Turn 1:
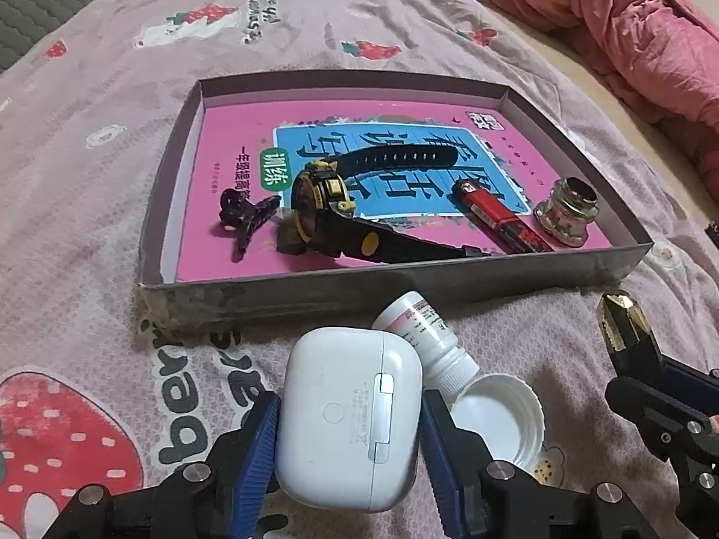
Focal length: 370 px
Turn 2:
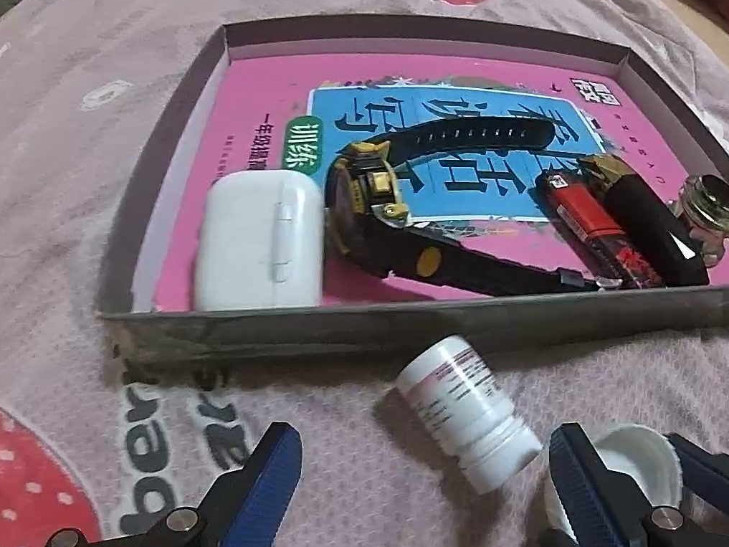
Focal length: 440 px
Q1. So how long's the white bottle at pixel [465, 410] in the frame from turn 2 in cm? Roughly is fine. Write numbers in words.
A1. Five centimetres.

